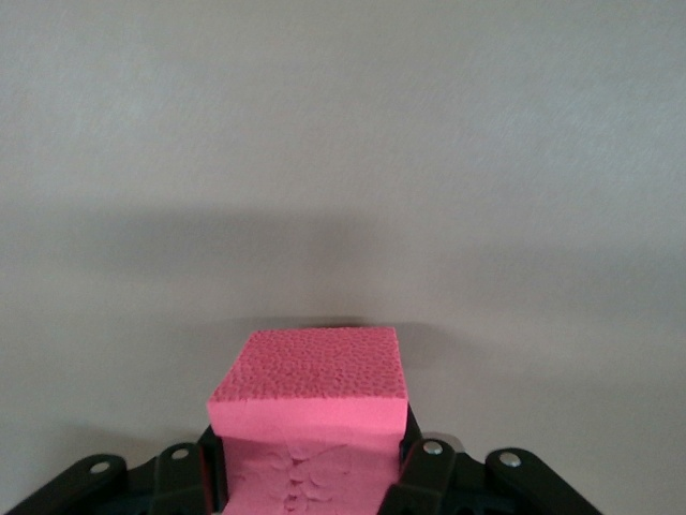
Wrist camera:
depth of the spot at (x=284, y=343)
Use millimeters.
151
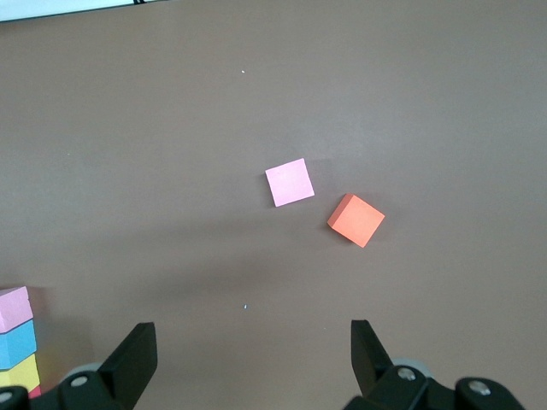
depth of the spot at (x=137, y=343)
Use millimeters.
129
